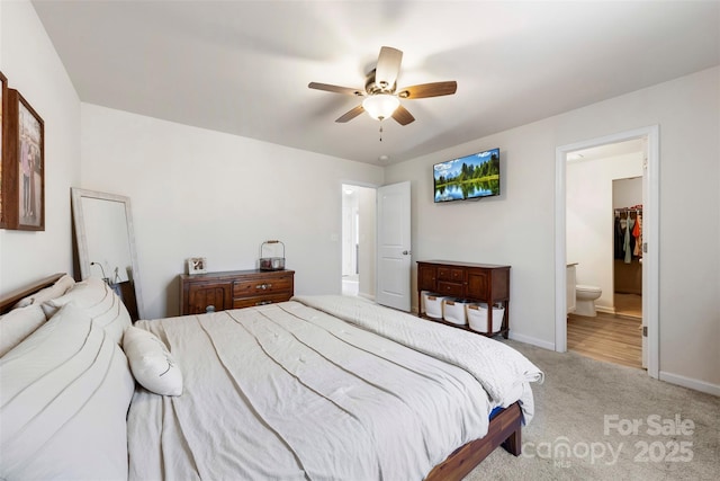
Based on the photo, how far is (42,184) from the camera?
177cm

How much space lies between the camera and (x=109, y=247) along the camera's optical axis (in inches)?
109

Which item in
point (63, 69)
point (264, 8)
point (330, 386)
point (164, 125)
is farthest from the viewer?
point (164, 125)

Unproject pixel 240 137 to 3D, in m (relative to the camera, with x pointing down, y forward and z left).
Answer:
(-1.30, 3.73, 1.52)

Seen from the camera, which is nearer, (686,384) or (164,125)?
(686,384)

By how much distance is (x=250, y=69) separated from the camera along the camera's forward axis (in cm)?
226

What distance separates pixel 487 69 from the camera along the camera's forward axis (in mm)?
2238

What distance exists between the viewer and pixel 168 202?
10.8 feet

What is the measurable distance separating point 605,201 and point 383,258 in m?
3.72

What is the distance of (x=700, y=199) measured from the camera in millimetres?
2311

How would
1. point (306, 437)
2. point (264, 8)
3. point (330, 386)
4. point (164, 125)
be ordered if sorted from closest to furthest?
1. point (306, 437)
2. point (330, 386)
3. point (264, 8)
4. point (164, 125)

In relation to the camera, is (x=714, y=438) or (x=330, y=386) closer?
(x=330, y=386)

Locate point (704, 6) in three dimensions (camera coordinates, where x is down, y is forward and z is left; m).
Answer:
(-1.31, 1.65, -1.94)

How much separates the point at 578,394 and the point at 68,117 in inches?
179

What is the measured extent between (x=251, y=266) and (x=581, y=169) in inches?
218

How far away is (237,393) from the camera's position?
3.62 feet

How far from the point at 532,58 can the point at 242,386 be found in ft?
8.81

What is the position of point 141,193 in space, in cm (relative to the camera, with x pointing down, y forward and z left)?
(-50, 313, 233)

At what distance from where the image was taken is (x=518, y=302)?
3463mm

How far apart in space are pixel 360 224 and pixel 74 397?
5.44m

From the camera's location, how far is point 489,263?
3717 mm

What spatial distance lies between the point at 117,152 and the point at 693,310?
17.7 feet

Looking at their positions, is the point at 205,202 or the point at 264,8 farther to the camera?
the point at 205,202
